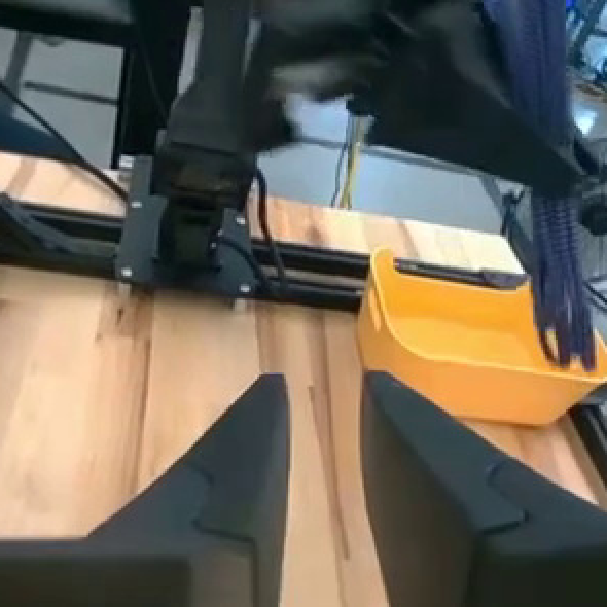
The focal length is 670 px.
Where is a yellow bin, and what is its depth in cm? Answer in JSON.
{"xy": [445, 332], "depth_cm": 65.5}
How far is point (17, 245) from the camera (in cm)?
57.7
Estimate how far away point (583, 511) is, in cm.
6.4
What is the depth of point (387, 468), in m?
0.086
